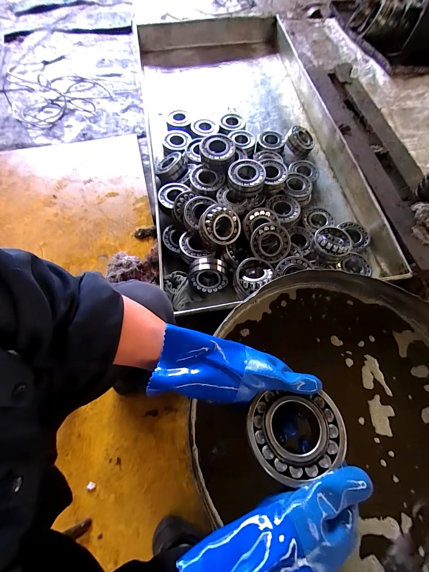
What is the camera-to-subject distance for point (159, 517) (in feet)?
1.972

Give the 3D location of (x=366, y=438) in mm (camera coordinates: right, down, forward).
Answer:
(281, 282, 448)

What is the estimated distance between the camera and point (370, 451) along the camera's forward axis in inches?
17.33

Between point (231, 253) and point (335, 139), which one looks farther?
point (335, 139)

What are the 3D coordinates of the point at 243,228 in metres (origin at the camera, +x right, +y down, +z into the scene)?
(0.082, -0.157, 0.685)

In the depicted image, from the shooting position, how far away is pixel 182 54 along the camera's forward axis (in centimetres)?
98.4

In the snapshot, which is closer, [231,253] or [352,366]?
[352,366]

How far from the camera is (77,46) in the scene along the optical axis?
1.349 meters

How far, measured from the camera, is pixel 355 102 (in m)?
0.943

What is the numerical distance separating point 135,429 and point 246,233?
61.7 centimetres

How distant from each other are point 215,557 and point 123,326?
240 millimetres

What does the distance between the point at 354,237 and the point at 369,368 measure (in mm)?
420

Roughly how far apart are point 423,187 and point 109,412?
1189 millimetres

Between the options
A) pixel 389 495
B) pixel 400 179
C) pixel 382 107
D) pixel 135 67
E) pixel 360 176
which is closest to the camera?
pixel 389 495

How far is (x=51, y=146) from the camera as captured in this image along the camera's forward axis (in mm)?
1093

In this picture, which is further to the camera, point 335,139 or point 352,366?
point 335,139

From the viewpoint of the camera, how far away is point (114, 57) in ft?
4.294

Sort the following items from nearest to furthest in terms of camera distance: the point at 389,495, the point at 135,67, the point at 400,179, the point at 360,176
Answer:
1. the point at 389,495
2. the point at 360,176
3. the point at 400,179
4. the point at 135,67

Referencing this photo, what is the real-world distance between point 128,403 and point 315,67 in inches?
60.47

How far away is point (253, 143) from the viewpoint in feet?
2.808

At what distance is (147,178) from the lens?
3.297 ft

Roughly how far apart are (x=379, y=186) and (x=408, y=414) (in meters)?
0.725

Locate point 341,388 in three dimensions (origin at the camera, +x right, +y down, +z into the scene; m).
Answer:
(0.252, 0.203, 0.482)
